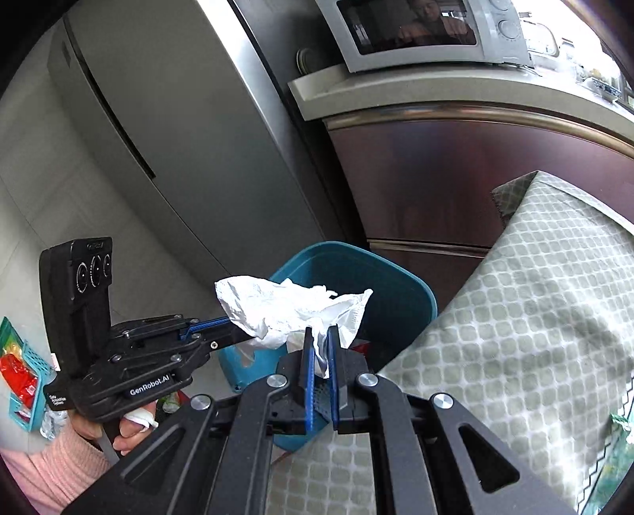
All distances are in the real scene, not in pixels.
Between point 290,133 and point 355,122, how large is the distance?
0.389 feet

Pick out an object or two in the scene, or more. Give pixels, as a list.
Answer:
- basket [24,380]

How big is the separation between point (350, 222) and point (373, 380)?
0.555 m

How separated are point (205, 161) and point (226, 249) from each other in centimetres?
35.7

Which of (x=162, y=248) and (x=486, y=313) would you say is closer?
(x=486, y=313)

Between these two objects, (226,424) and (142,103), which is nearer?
(226,424)

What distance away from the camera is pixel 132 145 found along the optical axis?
0.505 m

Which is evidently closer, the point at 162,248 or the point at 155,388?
the point at 155,388

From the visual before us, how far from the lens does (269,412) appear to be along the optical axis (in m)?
0.066

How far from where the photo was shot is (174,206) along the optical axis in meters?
0.674

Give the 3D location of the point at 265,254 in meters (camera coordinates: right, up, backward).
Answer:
(-0.154, 0.059, -0.692)

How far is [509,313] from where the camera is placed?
114 mm

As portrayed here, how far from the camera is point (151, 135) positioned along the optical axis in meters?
0.430

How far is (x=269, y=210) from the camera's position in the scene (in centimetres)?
52.2

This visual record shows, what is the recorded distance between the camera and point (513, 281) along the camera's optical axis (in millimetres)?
124

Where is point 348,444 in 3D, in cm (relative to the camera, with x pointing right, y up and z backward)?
(1.6, -9.1, -10.8)

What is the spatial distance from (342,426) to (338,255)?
23.8 centimetres

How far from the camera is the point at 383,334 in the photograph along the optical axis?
0.980ft
